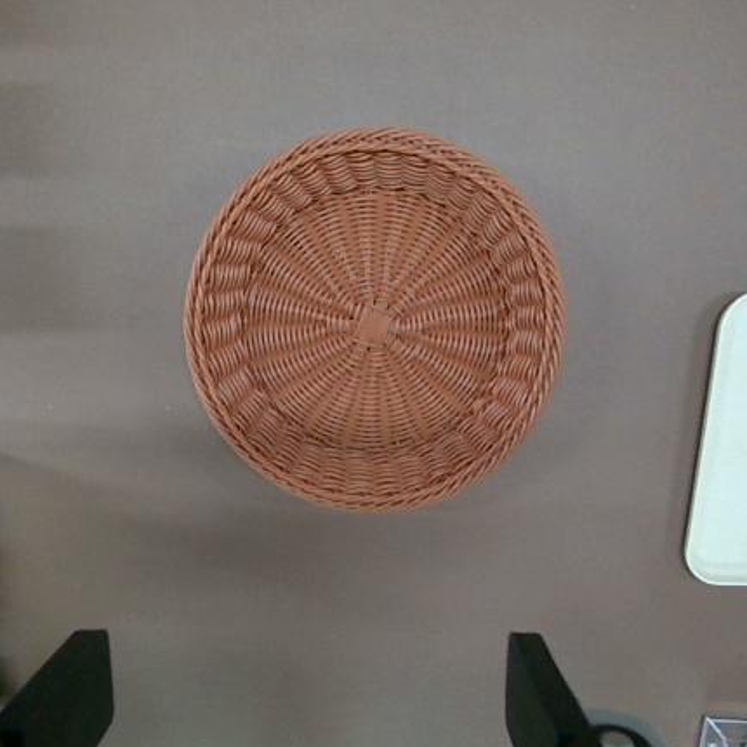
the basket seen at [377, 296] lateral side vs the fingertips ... right
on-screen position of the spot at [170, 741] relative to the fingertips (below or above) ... below
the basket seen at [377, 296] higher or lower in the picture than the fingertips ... higher
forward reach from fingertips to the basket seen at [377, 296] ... 0.413 metres
